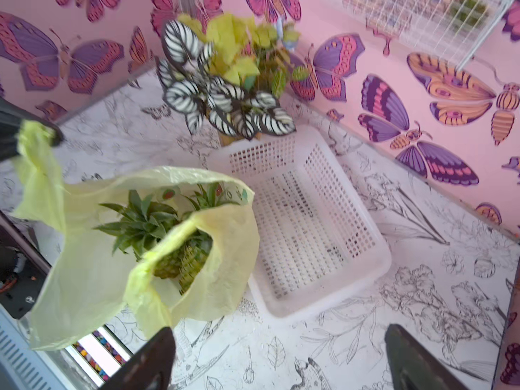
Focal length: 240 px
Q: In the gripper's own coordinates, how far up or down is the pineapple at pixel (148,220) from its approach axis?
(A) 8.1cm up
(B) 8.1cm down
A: (B)
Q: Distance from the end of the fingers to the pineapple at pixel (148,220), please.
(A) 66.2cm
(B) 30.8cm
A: (B)
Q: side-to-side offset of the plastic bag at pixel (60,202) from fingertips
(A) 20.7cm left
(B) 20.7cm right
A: (A)
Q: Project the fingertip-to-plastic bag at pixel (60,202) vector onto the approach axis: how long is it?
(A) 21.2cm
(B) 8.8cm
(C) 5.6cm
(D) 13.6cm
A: (D)
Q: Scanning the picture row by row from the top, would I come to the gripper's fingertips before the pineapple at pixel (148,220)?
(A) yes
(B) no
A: (B)
